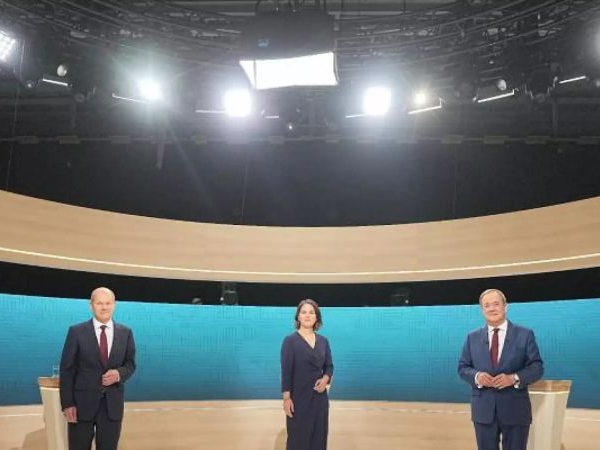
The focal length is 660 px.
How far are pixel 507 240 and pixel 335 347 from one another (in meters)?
2.36

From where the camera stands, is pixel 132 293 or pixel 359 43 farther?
pixel 132 293

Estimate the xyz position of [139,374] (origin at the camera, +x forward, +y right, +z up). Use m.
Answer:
(7.46, -1.81, -1.68)

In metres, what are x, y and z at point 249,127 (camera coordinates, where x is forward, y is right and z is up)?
(9.13, -0.70, 1.34)

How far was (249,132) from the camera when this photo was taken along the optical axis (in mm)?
9536

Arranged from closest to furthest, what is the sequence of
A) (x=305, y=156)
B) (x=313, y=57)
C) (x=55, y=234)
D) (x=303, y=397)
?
(x=303, y=397) → (x=313, y=57) → (x=55, y=234) → (x=305, y=156)

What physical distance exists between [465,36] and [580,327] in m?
3.15

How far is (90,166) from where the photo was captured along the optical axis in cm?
938

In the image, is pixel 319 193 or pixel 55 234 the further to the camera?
pixel 319 193

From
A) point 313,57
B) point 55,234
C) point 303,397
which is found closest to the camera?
point 303,397

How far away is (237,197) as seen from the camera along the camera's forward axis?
9.46 m

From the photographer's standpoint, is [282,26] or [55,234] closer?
[282,26]

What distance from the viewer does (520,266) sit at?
6.69 meters

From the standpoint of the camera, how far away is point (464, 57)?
22.9ft

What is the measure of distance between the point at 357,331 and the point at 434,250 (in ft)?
4.48

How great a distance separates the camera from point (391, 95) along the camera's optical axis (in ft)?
24.1

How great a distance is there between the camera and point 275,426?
6.83 meters

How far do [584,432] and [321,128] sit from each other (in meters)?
5.44

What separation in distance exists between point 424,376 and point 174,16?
4698 mm

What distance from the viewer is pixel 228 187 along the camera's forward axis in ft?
31.1

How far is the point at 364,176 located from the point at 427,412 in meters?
3.75

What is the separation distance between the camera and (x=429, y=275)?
728cm

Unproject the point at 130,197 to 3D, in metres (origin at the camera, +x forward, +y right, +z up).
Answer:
(9.25, -2.37, 0.38)
